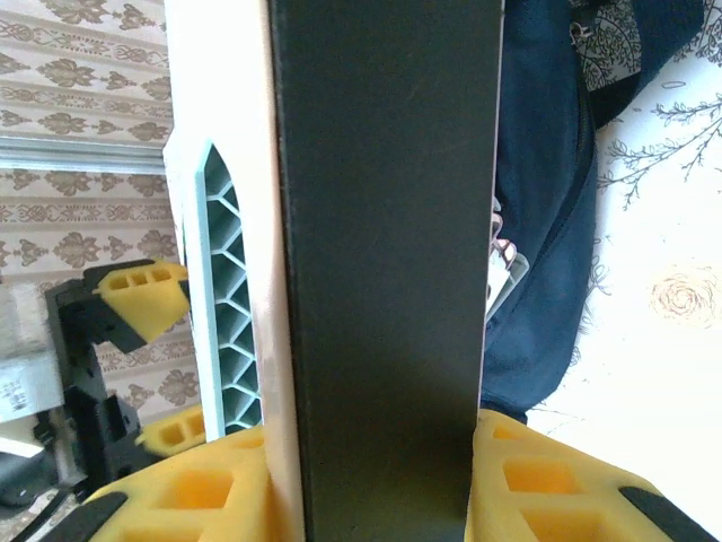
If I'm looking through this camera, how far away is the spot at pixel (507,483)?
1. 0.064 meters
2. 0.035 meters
1. 0.064 meters

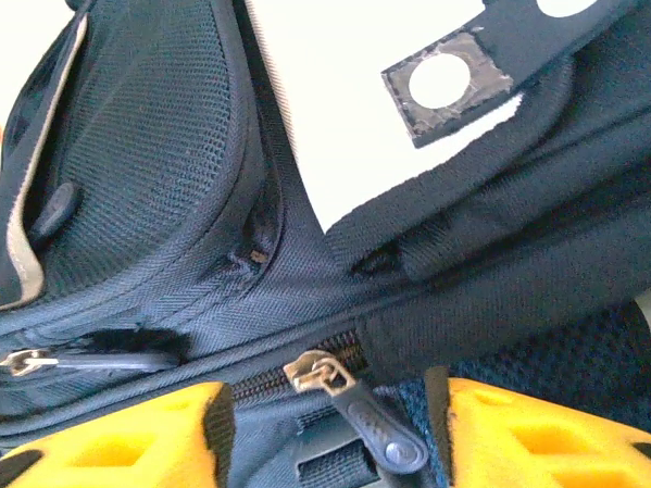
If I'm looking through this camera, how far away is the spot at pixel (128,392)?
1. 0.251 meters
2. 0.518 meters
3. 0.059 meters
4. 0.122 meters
4. 0.122 meters

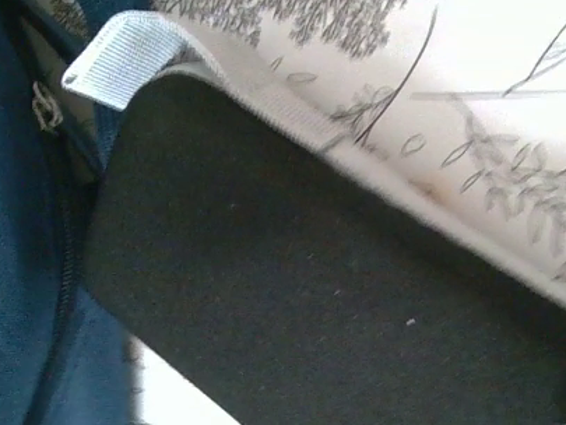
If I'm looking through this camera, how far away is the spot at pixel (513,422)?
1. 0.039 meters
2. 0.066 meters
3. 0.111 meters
3. 0.111 meters

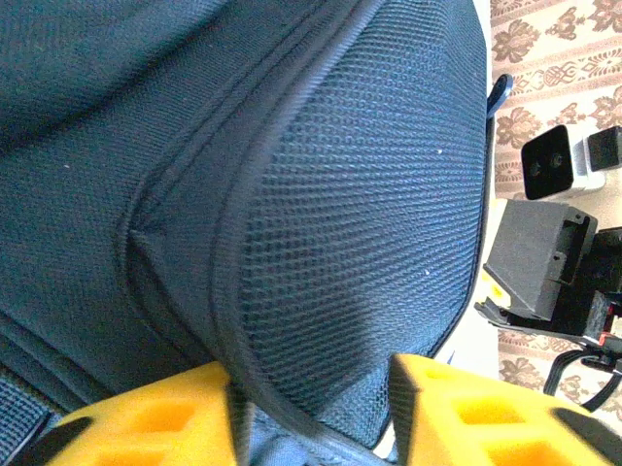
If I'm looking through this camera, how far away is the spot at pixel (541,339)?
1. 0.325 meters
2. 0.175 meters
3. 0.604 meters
3. 0.604 meters

